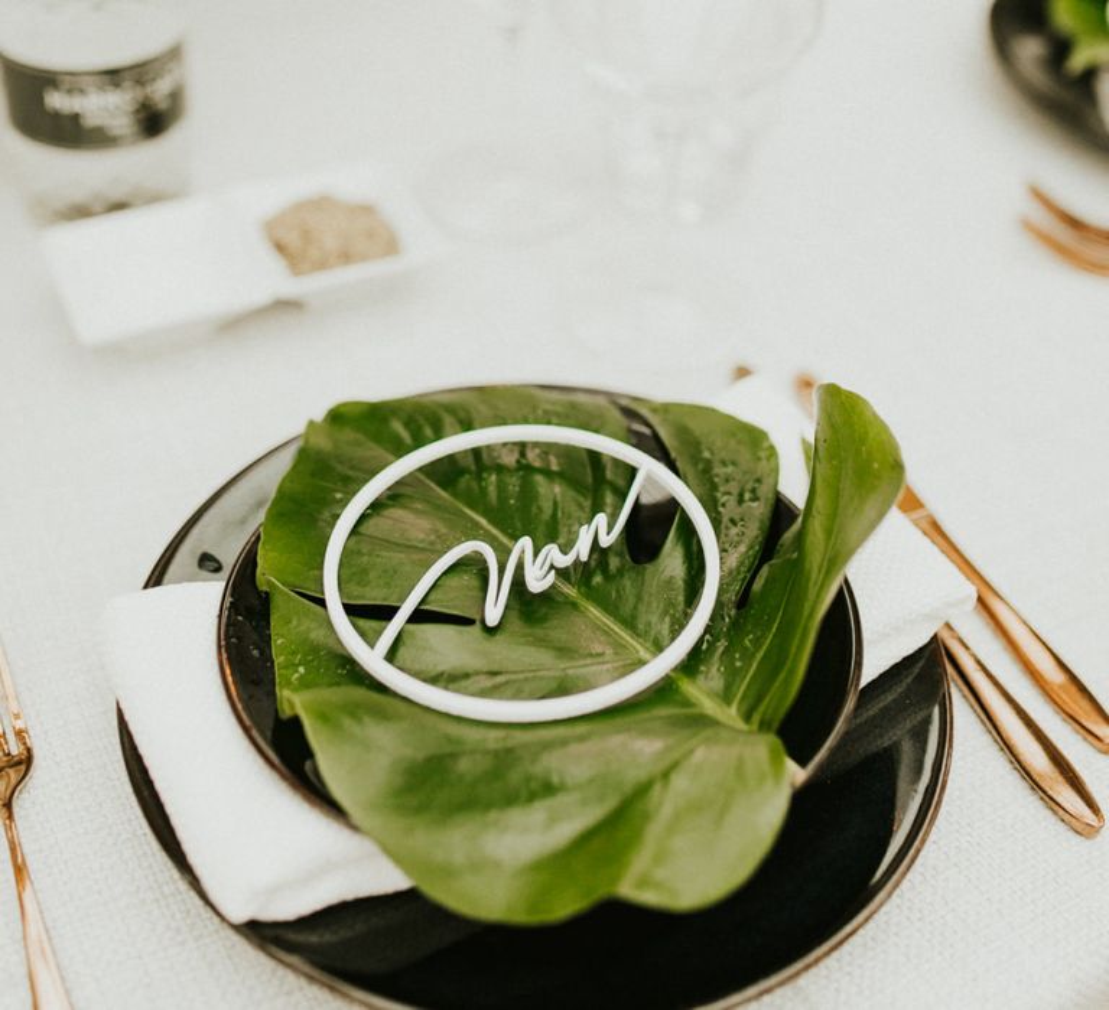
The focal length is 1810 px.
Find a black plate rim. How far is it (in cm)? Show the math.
Location: (370, 999)
Edges: (122, 751), (901, 877)
Size in the image = √((901 − 122)² + (877 − 751)²) = 789 px
Physical size ≈ 23.7 cm
Distance = focal length × physical size ÷ size in the image = 1810 × 23.7 ÷ 789 = 54.4 cm
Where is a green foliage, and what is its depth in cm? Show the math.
Location: (579, 634)
Edges: (280, 699), (831, 599)
Size in the image = √((831 − 280)² + (699 − 599)²) = 560 px
Physical size ≈ 16.9 cm
Distance = focal length × physical size ÷ size in the image = 1810 × 16.9 ÷ 560 = 54.6 cm
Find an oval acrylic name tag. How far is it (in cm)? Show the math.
Location: (532, 574)
Edges: (327, 606), (716, 546)
Size in the image = √((716 − 327)² + (606 − 546)²) = 394 px
Physical size ≈ 12.4 cm
Distance = focal length × physical size ÷ size in the image = 1810 × 12.4 ÷ 394 = 57.0 cm
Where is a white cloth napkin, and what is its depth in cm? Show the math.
Location: (305, 840)
Edges: (161, 782), (926, 544)
Size in the image = √((926 − 161)² + (782 − 544)²) = 801 px
Physical size ≈ 24.4 cm
Distance = focal length × physical size ÷ size in the image = 1810 × 24.4 ÷ 801 = 55.1 cm
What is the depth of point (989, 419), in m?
0.80
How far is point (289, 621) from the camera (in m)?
0.56
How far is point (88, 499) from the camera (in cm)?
72.8
